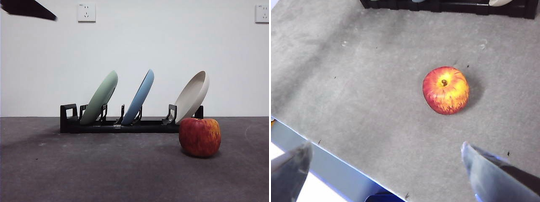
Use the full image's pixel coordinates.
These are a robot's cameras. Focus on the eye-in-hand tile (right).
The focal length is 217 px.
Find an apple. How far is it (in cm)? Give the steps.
Position in the image: (445, 89)
Edges: (437, 67), (455, 113)
Apparent size = √((455 − 437)² + (113 − 67)²) = 49 px
Physical size ≈ 7.8 cm
Distance from the camera = focal length × physical size ÷ apparent size = 217 × 7.8 ÷ 49 = 34.5 cm
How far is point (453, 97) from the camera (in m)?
0.319
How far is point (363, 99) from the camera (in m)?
0.460
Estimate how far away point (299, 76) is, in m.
0.580
